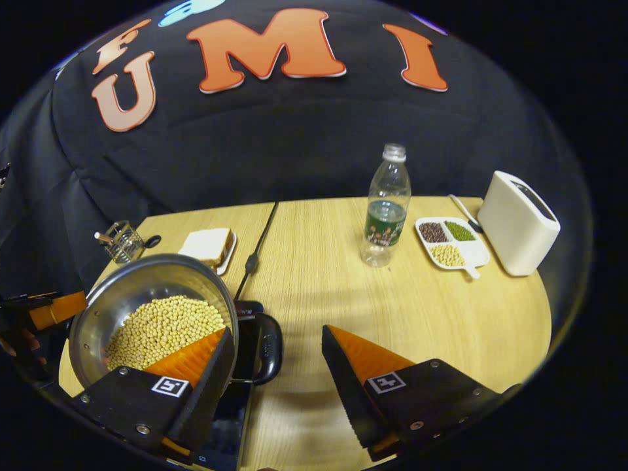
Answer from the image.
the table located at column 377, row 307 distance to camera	29.5 cm
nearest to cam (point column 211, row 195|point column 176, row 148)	Point column 176, row 148
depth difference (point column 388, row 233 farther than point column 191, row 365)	22.3 cm
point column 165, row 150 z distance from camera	45.0 cm
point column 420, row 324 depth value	26.1 cm
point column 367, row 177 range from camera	55.6 cm
